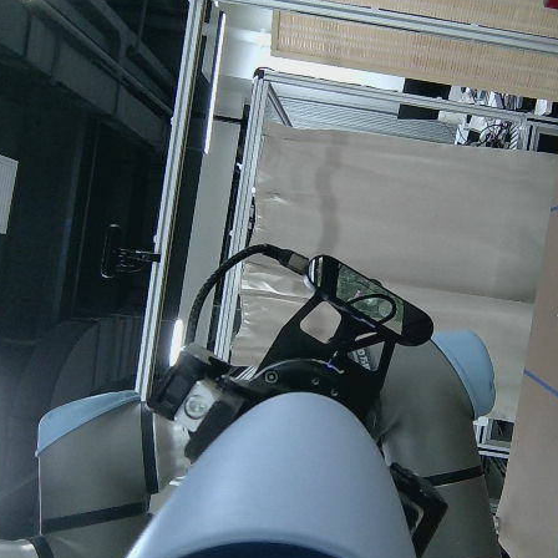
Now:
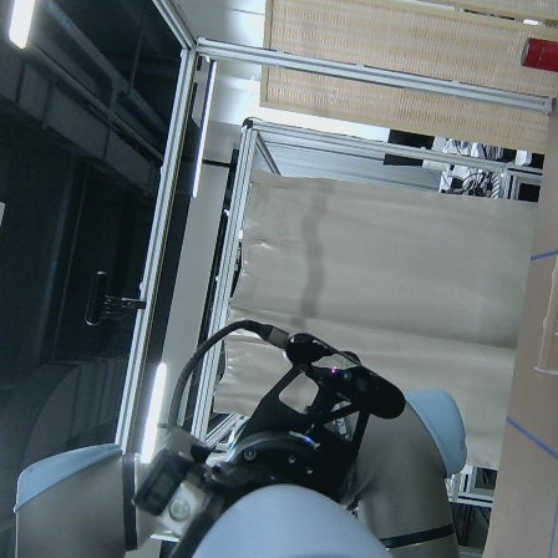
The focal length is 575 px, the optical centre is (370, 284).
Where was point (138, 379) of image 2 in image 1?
[155, 332]
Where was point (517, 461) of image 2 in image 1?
[535, 412]
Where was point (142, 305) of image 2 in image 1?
[157, 258]
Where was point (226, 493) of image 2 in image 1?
moved
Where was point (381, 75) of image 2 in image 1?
[397, 18]
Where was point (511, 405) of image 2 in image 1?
[529, 357]
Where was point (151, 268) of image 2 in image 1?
[164, 222]
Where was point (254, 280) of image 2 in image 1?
[268, 235]
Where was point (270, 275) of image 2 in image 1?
[285, 230]
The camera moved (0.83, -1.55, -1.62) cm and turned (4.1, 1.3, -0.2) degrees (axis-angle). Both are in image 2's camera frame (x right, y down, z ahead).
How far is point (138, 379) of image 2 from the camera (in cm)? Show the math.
In image 1: (155, 332)
Lens distortion: small
Corrected for the turn = (155, 332) rotated by (-4.1, -1.3, 0.2) degrees = (138, 374)
Disparity in y = 374 - 379 = -5 px, too small to triangulate
Depth by eye ~ 141.6 cm
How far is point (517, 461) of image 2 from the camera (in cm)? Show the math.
In image 1: (535, 412)
Lens distortion: small
Corrected for the turn = (535, 412) rotated by (-4.1, -1.3, 0.2) degrees = (523, 456)
Disparity in x = 523 - 517 = 6 px, too small to triangulate
Depth by eye ~ 128.8 cm
